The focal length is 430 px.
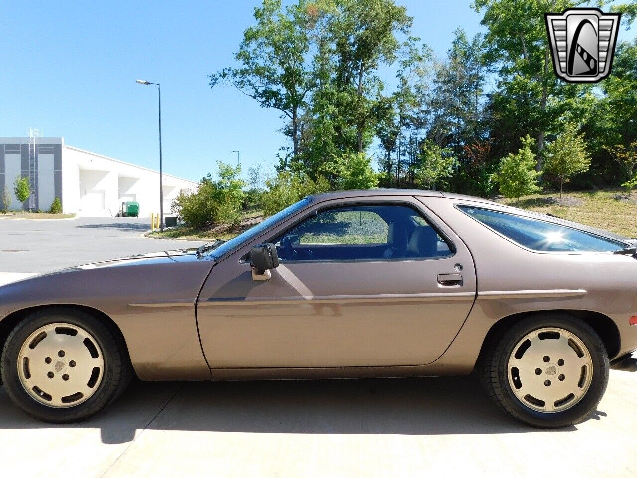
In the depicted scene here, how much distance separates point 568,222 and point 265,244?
6.83ft

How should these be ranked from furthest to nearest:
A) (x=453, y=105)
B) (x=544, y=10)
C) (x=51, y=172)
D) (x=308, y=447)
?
(x=51, y=172) > (x=453, y=105) > (x=544, y=10) > (x=308, y=447)

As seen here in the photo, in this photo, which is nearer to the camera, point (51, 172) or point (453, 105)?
point (453, 105)

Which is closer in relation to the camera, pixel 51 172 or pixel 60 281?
pixel 60 281

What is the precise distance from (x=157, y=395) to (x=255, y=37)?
33.8 meters

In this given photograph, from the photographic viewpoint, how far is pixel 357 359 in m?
2.58

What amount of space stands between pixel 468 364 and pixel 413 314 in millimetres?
488

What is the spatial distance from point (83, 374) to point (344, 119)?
99.5 feet

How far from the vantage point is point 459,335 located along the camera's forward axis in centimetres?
257

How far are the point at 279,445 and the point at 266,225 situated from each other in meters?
1.31

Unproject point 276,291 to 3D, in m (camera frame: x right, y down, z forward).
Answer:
(-0.25, 0.31, 2.52)

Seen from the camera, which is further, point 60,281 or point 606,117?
point 606,117

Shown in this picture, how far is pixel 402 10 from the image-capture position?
2970 centimetres

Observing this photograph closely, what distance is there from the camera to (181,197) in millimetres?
28875

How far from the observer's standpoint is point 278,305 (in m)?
2.52

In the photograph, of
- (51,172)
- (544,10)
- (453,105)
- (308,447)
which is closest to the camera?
(308,447)

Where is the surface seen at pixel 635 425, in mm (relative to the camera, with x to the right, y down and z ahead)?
(1985, 1168, 2664)

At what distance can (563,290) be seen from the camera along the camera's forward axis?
2545 millimetres

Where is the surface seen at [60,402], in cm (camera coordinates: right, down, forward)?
(-159, 101, 262)

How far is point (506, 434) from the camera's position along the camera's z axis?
2.55m

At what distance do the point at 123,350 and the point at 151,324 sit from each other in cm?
29

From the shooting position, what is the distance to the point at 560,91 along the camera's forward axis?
100 ft

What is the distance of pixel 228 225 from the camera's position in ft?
87.3
